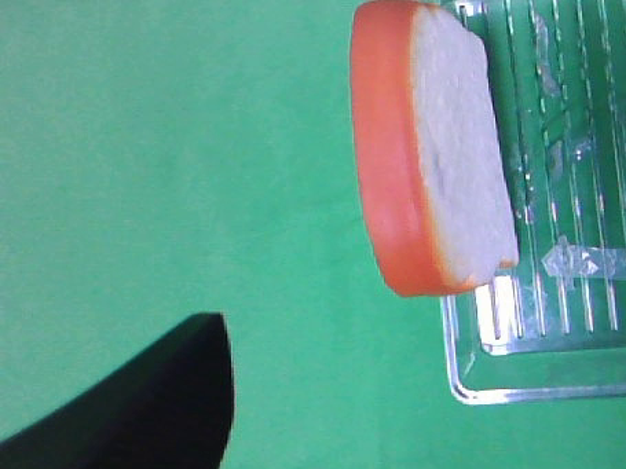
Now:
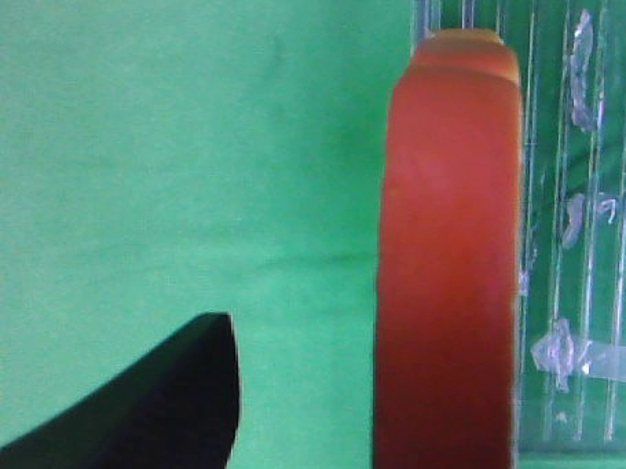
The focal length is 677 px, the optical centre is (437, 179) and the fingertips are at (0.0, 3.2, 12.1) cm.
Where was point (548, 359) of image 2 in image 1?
[556, 266]
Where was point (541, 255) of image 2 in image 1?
[539, 191]
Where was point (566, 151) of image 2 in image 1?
[544, 114]
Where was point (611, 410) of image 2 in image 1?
[612, 303]
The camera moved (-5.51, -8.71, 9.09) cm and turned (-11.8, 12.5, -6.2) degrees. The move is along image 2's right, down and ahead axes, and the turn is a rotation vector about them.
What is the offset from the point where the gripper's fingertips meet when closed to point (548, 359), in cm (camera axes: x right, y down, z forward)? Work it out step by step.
In image 1: (556, 266)
Lens distortion: small
With the camera's turn undone = (556, 266) rotated by (11.8, -12.5, 6.2) degrees = (404, 130)
Disparity in y = 130 - 359 = -229 px
Pixels from centre = 130 - 179 = -49 px
Depth = (focal length * move down - pixels from centre * move ahead) / disparity = (677 * (-8.71) - (-49) * 9.09) / (-229) = (-5896.67 - (-445.41)) / (-229) = -5451.26 / (-229) = 23.8 cm
Right of the camera = (x - centre x) * depth / focal length = (548 - 437) * 23.8 / 677 = 3.9 cm
Down from the camera = (y - centre y) * depth / focal length = (359 - 179) * 23.8 / 677 = 6.3 cm
Offset = (right, down, depth) - fingertips = (3.9, 6.3, 23.8) - (0.0, 3.2, 12.1) = (3.9, 3.1, 11.7) cm
Between the fingers? no
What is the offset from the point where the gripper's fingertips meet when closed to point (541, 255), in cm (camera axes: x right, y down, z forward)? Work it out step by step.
In image 1: (539, 191)
Lens distortion: small
With the camera's turn undone = (539, 191) rotated by (11.8, -12.5, 6.2) degrees = (396, 53)
Disparity in y = 53 - 255 = -202 px
Pixels from centre = 53 - 179 = -126 px
Depth = (focal length * move down - pixels from centre * move ahead) / disparity = (677 * (-8.71) - (-126) * 9.09) / (-202) = (-5896.67 - (-1145.34)) / (-202) = -4751.33 / (-202) = 23.5 cm
Right of the camera = (x - centre x) * depth / focal length = (541 - 437) * 23.5 / 677 = 3.6 cm
Down from the camera = (y - centre y) * depth / focal length = (255 - 179) * 23.5 / 677 = 2.6 cm
Offset = (right, down, depth) - fingertips = (3.6, 2.6, 23.5) - (0.0, 3.2, 12.1) = (3.6, -0.6, 11.4) cm
Between the fingers? no
